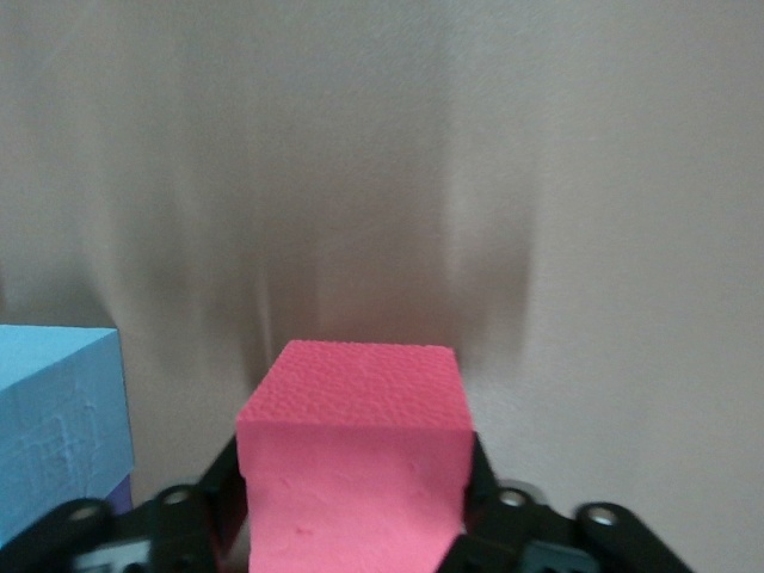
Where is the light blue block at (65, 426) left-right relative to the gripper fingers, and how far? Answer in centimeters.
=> 9.2 centimeters to the left
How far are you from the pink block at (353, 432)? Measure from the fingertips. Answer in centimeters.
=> 5.3 centimeters
